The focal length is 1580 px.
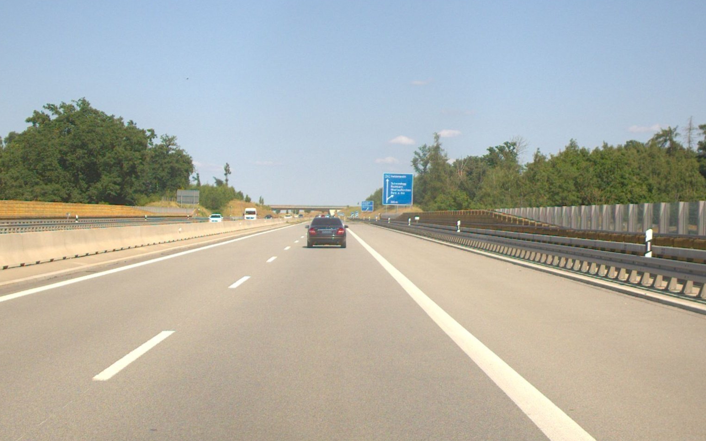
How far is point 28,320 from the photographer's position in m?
21.6

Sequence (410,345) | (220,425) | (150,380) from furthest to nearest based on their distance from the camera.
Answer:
(410,345)
(150,380)
(220,425)

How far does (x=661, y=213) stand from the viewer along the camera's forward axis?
39245 millimetres

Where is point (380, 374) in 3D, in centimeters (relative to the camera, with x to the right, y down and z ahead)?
(26, 143, 1481)

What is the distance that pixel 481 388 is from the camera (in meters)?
13.7

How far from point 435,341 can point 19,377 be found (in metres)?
5.82

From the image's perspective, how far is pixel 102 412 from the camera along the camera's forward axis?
39.1ft

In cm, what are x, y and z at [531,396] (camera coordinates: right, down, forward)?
(148, 145, 1311)

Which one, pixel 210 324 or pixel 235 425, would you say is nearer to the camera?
pixel 235 425

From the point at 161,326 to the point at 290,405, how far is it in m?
8.51

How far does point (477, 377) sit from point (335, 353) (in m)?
2.79

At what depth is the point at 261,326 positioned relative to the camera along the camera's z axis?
20.9 meters

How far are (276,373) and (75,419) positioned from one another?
3496mm

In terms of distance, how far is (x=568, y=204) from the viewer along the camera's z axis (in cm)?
5519

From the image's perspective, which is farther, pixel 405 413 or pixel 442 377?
pixel 442 377

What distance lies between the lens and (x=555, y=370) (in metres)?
15.3

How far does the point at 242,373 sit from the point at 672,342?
6.08m

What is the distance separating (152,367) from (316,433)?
476cm

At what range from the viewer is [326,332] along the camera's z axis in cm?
1991

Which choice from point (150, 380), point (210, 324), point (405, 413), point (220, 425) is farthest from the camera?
point (210, 324)

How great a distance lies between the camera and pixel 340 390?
13497mm

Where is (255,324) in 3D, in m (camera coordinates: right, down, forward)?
(-1.30, 1.38, 21.11)
